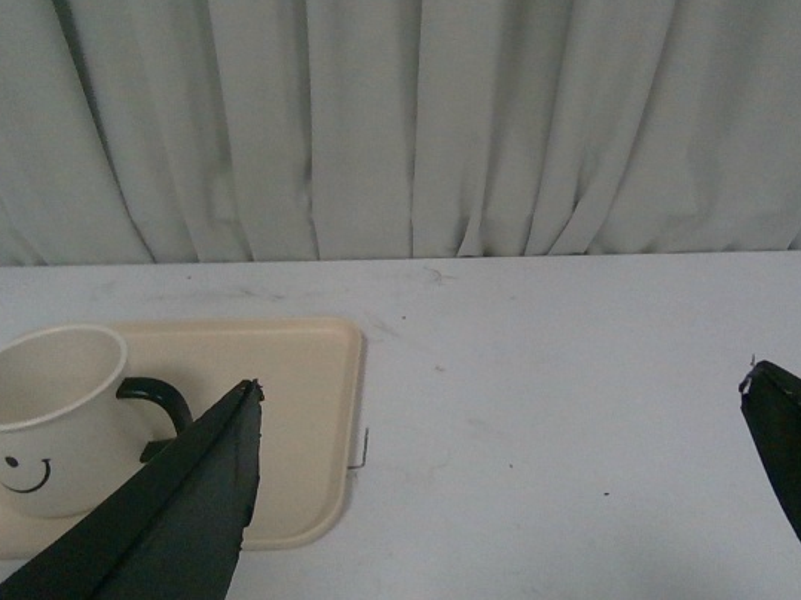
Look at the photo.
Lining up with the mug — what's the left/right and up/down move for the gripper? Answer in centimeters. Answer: 21.8 centimetres to the left and 17.7 centimetres down.
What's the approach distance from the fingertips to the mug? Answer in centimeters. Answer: It's 16.4 centimetres.
